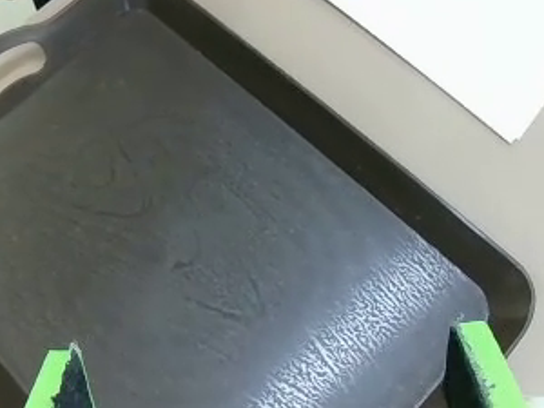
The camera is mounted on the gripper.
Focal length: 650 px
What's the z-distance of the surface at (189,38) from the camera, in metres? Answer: 0.451 m.
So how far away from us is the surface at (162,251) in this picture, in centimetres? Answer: 39.8 cm.
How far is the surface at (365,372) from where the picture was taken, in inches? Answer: 14.6 in.
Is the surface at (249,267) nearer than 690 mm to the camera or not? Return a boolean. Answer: True
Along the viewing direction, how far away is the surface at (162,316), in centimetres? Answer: 38.3 cm.
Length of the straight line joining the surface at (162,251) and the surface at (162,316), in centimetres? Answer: 4.1 cm.
